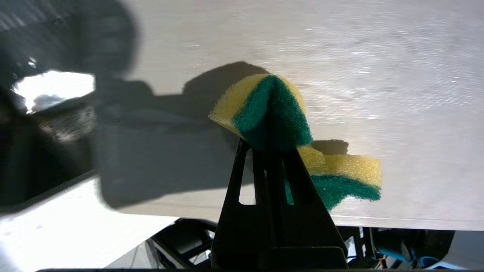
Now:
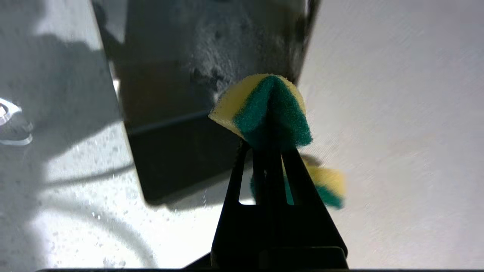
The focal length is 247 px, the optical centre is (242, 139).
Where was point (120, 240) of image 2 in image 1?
out of view
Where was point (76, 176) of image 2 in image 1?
out of view
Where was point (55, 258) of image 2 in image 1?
out of view
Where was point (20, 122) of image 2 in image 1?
out of view
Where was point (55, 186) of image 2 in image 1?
out of view
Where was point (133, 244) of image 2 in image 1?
out of view
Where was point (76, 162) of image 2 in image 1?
out of view
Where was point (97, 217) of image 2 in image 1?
out of view
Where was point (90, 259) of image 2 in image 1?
out of view
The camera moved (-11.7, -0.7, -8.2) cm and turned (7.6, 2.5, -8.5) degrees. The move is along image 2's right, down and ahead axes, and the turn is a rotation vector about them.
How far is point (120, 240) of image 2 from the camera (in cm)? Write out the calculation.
Match in image 1: out of view, so can't triangulate
Estimated depth ≈ 23.9 cm
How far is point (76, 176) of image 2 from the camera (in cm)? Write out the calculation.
Match in image 1: out of view, so can't triangulate
Estimated depth ≈ 20.6 cm
